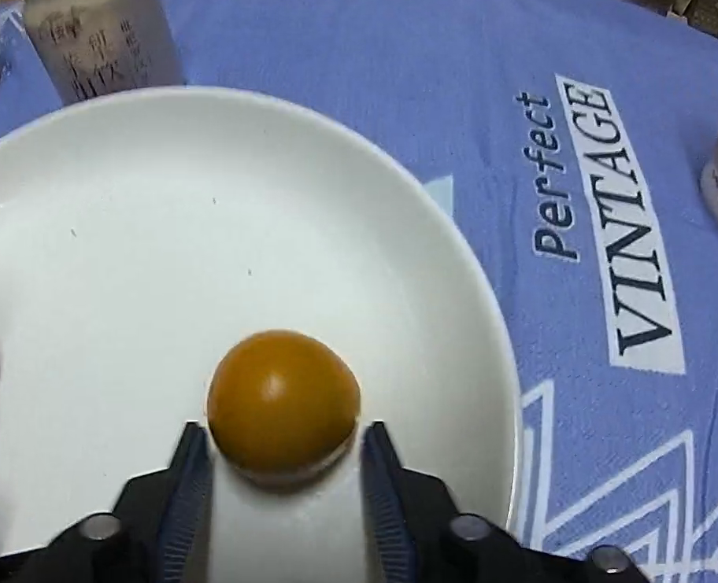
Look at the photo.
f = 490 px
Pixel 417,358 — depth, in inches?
The depth is 5.2 in.

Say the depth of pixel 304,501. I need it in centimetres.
Depth: 12.2 cm.

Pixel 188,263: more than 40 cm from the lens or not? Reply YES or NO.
NO

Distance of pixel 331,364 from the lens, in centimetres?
I'd estimate 11.3 cm.

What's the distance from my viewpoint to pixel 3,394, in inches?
5.2 in.

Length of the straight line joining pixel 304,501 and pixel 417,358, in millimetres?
approx 50 mm

